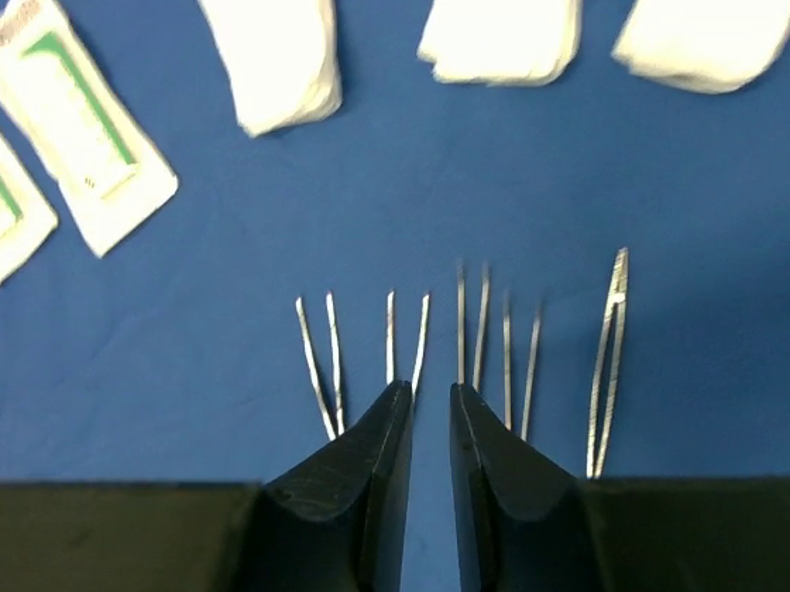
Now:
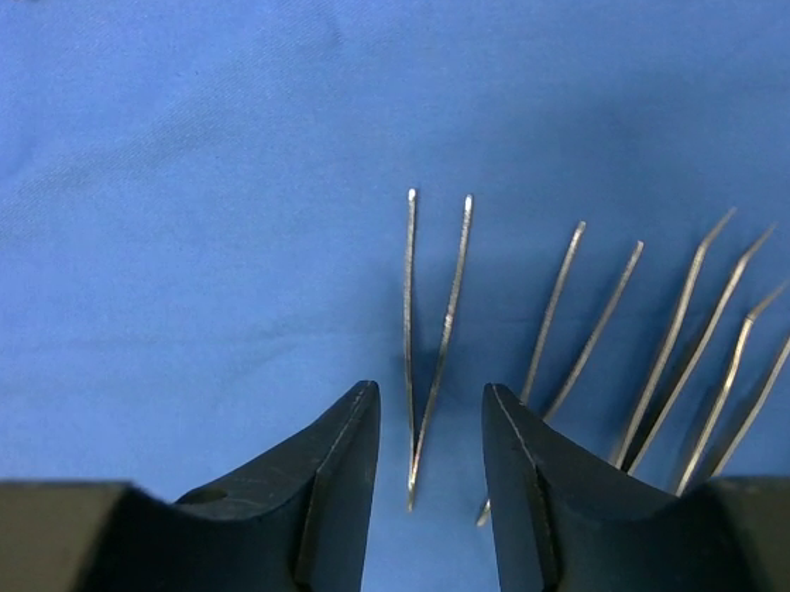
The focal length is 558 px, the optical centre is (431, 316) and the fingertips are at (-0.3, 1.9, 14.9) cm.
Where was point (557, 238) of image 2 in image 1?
[383, 302]
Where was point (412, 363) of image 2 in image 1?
[325, 399]
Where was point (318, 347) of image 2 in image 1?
[273, 402]
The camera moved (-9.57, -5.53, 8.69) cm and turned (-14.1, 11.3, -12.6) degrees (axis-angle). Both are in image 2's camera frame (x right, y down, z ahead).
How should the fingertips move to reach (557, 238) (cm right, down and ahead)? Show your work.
Same point in image 1: (383, 302)
Lens distortion: small
Corrected for the turn = (383, 302) rotated by (14.1, -11.3, 12.6) degrees = (285, 134)
Parallax in x = 285 − 557 = -272 px
Pixels from centre = 285 − 431 = -146 px
Depth = (focal length × move right − pixels from centre × move ahead) / parallax = (558 × (-9.57) − (-146) × 8.69) / (-272) = (-5340.06 − (-1268.74)) / (-272) = -4071.32 / (-272) = 15.0 cm
Right of the camera = (x − centre x) × depth / focal length = (557 − 431) × 15.0 / 558 = 3.4 cm
Down from the camera = (y − centre y) × depth / focal length = (238 − 316) × 15.0 / 558 = -2.1 cm
From the fingertips = (right, down, depth) − fingertips = (3.4, -2.1, 15.0) − (-0.3, 1.9, 14.9) = (3.7, -4.0, 0.1) cm
Between the fingers? no
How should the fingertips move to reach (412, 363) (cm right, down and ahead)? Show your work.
Same point in image 1: (325, 399)
Lens distortion: small
Corrected for the turn = (325, 399) rotated by (14.1, -11.3, 12.6) degrees = (204, 223)
Parallax in x = 204 − 412 = -208 px
Pixels from centre = 204 − 431 = -227 px
Depth = (focal length × move right − pixels from centre × move ahead) / parallax = (558 × (-9.57) − (-227) × 8.69) / (-208) = (-5340.06 − (-1972.63)) / (-208) = -3367.43 / (-208) = 16.2 cm
Right of the camera = (x − centre x) × depth / focal length = (412 − 431) × 16.2 / 558 = -0.6 cm
Down from the camera = (y − centre y) × depth / focal length = (363 − 316) × 16.2 / 558 = 1.4 cm
From the fingertips = (right, down, depth) − fingertips = (-0.6, 1.4, 16.2) − (-0.3, 1.9, 14.9) = (-0.3, -0.5, 1.3) cm
Between the fingers? maybe
